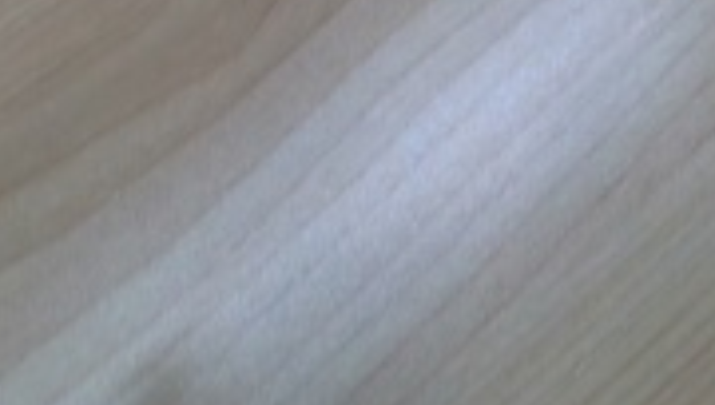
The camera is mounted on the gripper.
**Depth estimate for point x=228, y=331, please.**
14.2 cm

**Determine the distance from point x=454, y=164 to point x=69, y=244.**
6.8 cm

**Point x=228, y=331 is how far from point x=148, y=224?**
2.4 cm

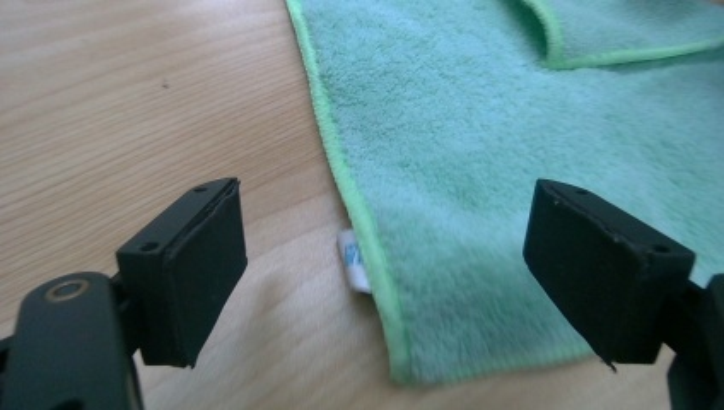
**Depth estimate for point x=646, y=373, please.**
11.7 cm

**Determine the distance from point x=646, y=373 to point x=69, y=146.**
22.4 cm

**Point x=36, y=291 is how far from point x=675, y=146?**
22.4 cm

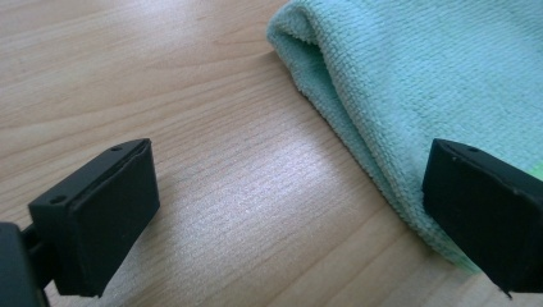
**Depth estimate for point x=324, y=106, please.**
11.6 cm

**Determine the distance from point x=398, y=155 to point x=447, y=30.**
7.3 cm

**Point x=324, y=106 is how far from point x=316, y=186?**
3.4 cm

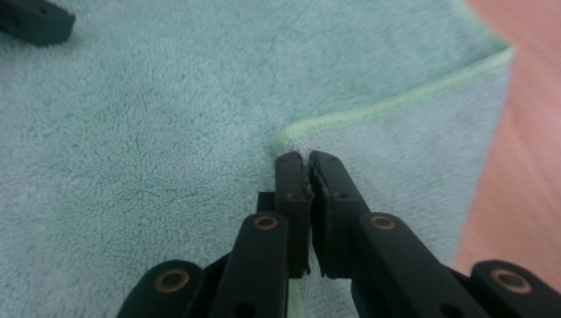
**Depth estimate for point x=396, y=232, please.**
6.6 cm

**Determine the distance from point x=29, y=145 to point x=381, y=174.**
11.8 cm

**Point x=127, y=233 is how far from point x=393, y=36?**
13.9 cm

